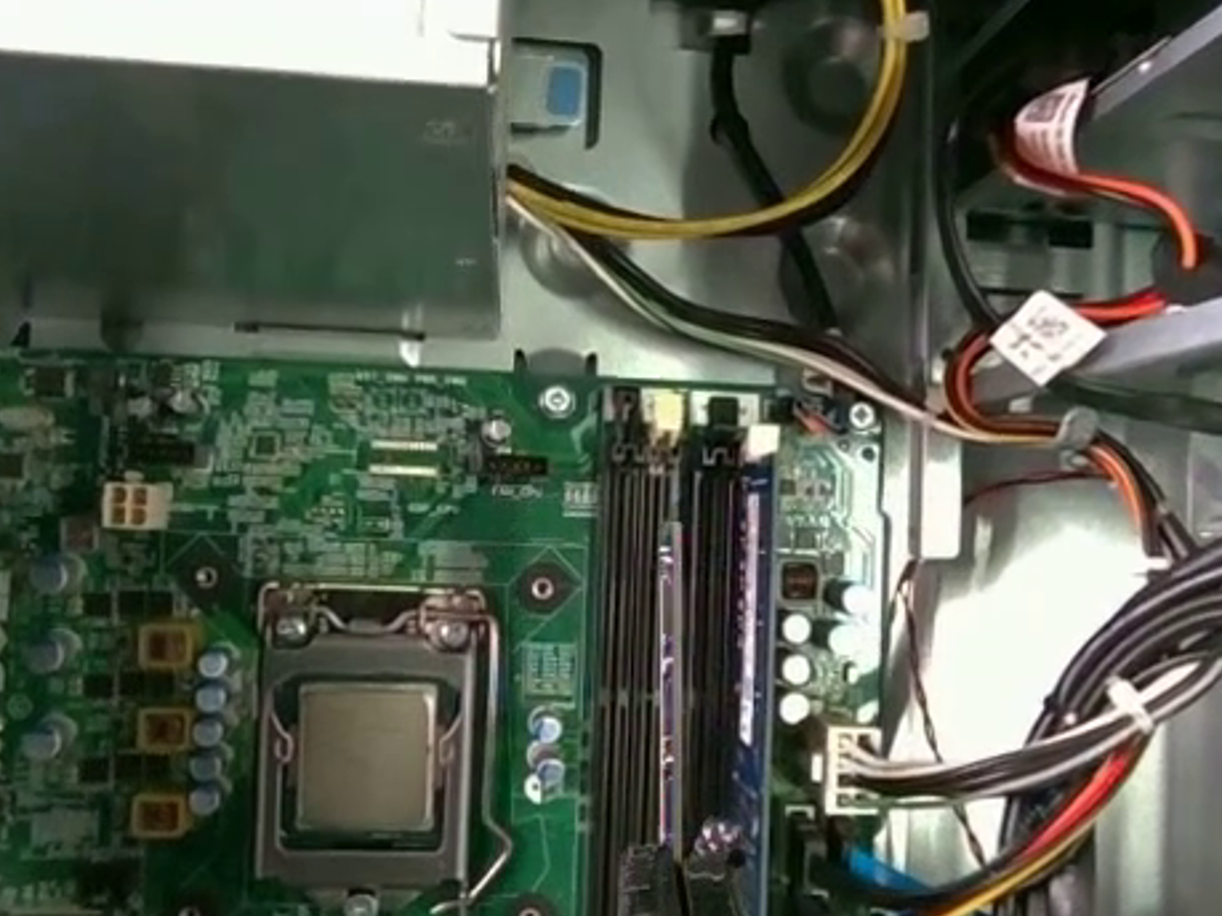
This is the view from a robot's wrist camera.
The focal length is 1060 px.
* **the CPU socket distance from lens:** 0.23m
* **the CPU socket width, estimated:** 0.05m
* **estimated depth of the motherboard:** 0.23m
